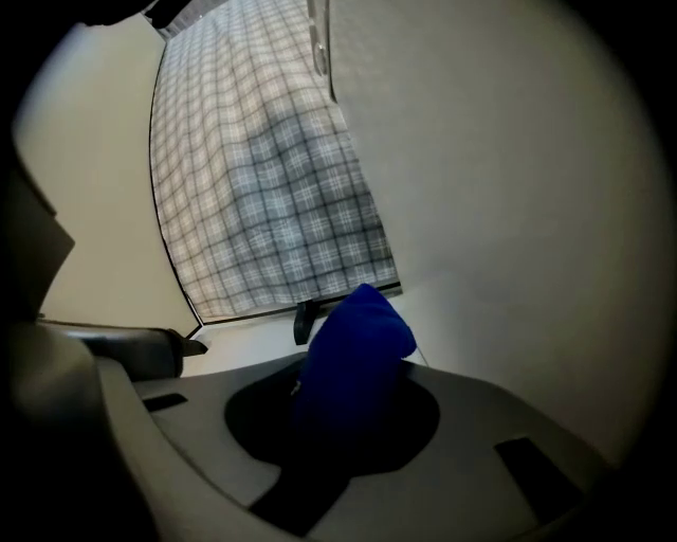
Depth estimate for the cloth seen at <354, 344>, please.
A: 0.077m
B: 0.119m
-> A
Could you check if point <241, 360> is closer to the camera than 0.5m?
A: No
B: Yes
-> B
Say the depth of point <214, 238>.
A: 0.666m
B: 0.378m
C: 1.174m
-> B
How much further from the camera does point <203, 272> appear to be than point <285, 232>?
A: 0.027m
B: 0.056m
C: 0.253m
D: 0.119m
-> B
